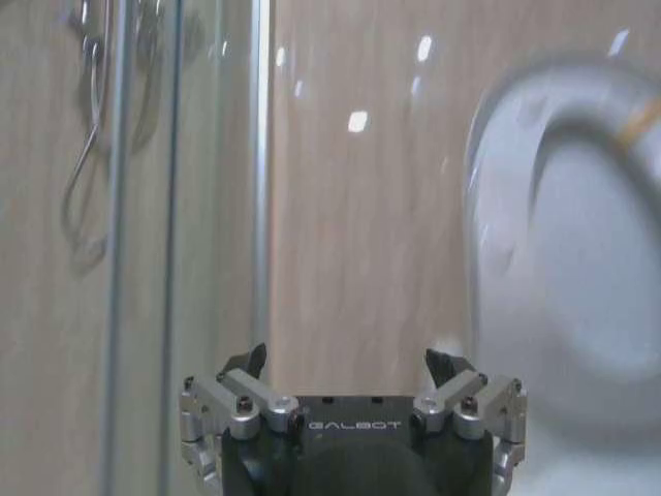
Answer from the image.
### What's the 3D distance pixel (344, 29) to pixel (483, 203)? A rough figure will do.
492 mm.

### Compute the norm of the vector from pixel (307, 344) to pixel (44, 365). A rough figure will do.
578 mm.

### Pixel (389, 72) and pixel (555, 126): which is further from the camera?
Pixel (389, 72).

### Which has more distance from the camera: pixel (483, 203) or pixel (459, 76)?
Pixel (459, 76).

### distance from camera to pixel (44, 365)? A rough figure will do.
735 mm.

